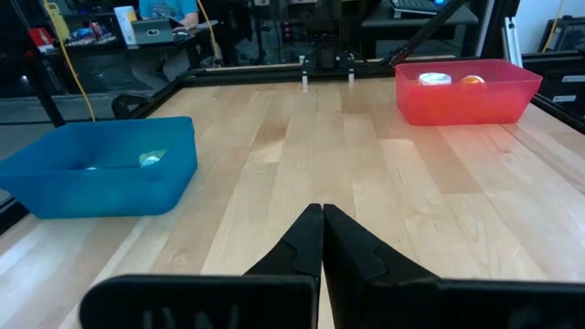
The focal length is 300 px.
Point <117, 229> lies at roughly 310 mm from the camera.
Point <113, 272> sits 261 mm from the camera.
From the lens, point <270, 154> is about 426 mm away.
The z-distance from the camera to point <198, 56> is 2308 mm.
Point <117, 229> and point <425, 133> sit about 428 mm from each other.
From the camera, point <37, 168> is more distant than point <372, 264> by 285 mm.
